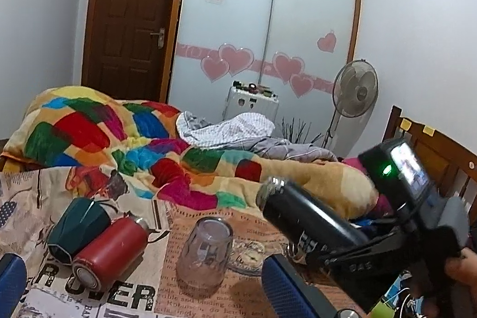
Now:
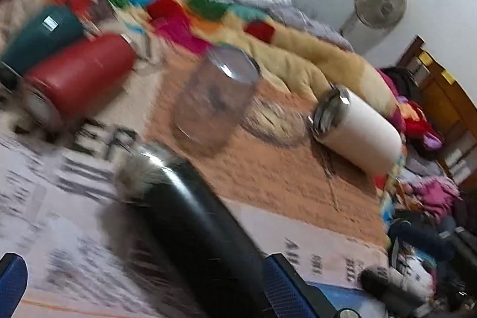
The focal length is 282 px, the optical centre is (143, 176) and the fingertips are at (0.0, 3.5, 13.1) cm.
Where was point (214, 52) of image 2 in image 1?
[198, 228]
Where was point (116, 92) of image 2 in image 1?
[136, 259]
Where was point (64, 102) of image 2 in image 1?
[103, 273]
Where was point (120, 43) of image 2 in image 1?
[136, 226]
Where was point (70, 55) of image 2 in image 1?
[103, 241]
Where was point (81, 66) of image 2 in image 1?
[111, 248]
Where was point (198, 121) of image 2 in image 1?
[196, 274]
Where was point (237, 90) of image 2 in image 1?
[220, 249]
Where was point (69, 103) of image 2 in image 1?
[106, 274]
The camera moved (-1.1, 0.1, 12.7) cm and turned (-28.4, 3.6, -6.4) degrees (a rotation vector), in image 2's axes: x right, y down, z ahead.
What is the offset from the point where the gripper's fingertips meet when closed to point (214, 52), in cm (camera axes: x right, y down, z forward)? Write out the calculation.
Same point in image 1: (198, 228)
Lens distortion: too large to triangulate
Estimated depth ≈ 22.7 cm
Right of the camera ≈ 6.3 cm
Down from the camera ≈ -11.1 cm
Offset = (right, down, depth) − fingertips = (6.3, -11.1, 22.7) − (0.0, 3.5, 13.1) = (6.3, -14.6, 9.6) cm
Is that point where the fingertips would close? no
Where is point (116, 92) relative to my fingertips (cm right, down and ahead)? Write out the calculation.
Same point in image 1: (136, 259)
Lens distortion: too large to triangulate
Estimated depth ≈ 27.9 cm
Right of the camera ≈ -2.7 cm
Down from the camera ≈ -8.7 cm
Offset = (right, down, depth) − fingertips = (-2.7, -8.7, 27.9) − (0.0, 3.5, 13.1) = (-2.7, -12.2, 14.8) cm
Is that point where the fingertips would close? no
